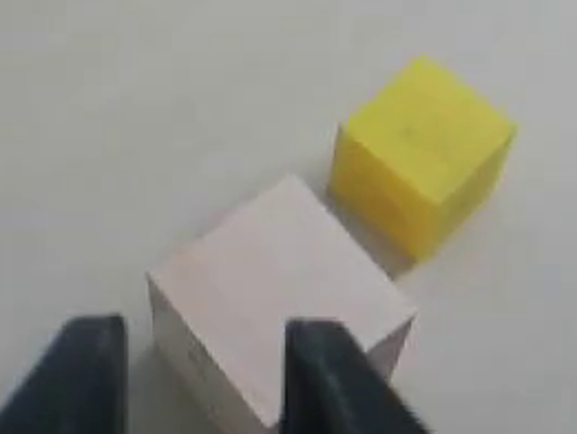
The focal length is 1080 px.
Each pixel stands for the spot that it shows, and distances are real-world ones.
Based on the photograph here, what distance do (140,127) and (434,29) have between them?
17.7 cm

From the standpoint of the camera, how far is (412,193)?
1.654 feet

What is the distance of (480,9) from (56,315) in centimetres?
29.6

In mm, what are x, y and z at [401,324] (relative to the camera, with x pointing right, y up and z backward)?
(45, -43, -451)

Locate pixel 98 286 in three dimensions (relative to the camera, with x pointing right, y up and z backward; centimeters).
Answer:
(-9.3, -3.4, -53.4)

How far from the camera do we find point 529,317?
542 millimetres

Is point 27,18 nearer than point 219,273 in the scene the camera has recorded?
No

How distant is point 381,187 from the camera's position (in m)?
0.523

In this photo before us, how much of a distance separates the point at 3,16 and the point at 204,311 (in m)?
0.257

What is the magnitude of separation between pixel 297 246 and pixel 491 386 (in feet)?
0.419

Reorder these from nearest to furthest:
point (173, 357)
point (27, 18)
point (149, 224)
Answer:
1. point (173, 357)
2. point (149, 224)
3. point (27, 18)

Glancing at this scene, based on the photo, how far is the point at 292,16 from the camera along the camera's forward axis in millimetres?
619

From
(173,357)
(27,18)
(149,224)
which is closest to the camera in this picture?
(173,357)

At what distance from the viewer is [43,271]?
536mm

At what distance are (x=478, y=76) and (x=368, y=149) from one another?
12.7 centimetres

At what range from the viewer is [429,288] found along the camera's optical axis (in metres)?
0.545

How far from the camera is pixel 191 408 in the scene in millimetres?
510

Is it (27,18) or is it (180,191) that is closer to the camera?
(180,191)

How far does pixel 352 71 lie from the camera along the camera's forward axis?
0.603 m

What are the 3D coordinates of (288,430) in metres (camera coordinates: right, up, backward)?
(0.000, -0.021, -0.112)

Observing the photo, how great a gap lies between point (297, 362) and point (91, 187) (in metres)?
0.465

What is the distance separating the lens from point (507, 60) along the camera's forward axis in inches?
24.10
